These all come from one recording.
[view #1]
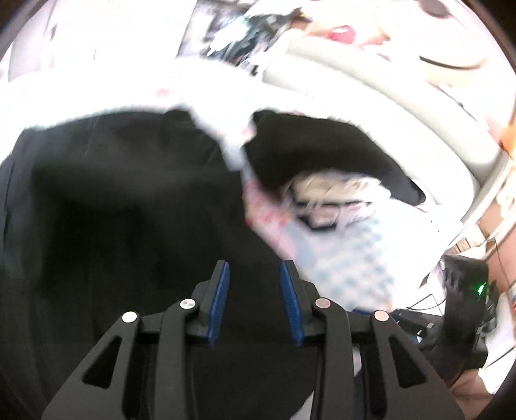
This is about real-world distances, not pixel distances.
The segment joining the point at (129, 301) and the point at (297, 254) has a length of 26.2cm.
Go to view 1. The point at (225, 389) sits 15.4cm from the camera.
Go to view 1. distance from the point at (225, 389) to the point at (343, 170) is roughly 37.3cm
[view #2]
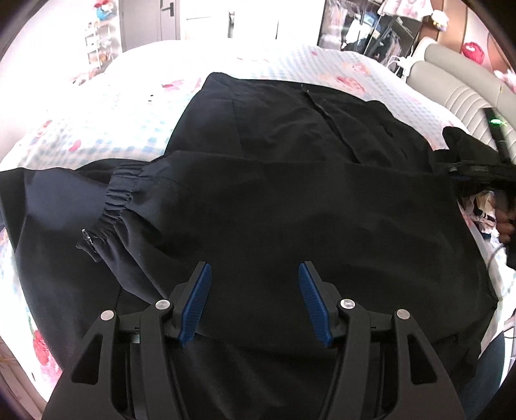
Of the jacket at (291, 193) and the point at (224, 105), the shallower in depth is the jacket at (291, 193).
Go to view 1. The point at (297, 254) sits 32.5cm from the camera.
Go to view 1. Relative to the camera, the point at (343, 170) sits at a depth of 32.8cm.
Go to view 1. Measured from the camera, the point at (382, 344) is 5.3cm away.
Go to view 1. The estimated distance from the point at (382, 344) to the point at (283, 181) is 30.9cm.
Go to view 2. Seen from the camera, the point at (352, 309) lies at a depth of 6.7cm.
